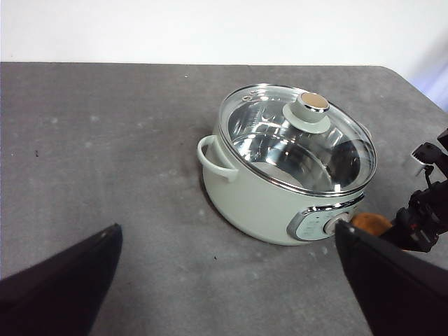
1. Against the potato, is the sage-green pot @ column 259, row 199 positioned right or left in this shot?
left
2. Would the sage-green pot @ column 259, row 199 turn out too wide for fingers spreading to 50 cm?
no
